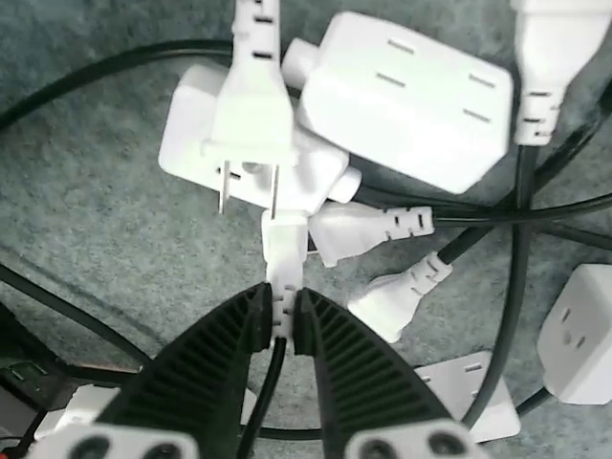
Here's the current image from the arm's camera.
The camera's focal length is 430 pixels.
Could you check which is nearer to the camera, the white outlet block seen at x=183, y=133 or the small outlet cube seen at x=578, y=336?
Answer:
The white outlet block is nearer.
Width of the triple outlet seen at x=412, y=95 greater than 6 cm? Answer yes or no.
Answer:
no
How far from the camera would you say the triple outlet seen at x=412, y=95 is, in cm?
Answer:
Its depth is about 10.2 cm.
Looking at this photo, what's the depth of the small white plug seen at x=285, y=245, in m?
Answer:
I'd estimate 0.129 m.
